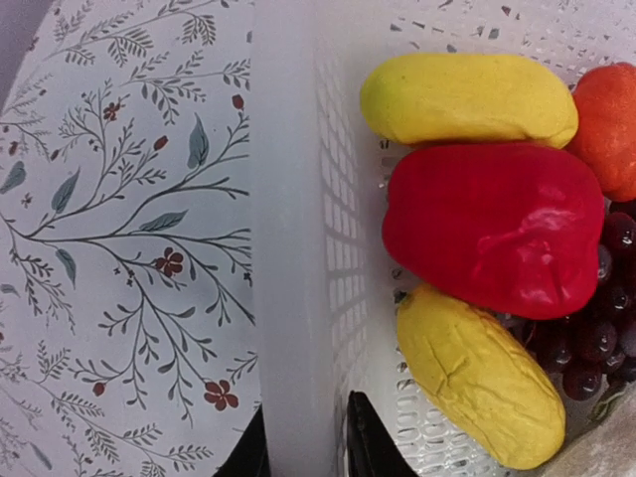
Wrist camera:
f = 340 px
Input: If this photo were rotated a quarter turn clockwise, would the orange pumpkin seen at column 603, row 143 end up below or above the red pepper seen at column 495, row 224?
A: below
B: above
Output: A
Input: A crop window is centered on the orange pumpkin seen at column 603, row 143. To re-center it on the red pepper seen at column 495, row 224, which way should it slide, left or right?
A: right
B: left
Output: B
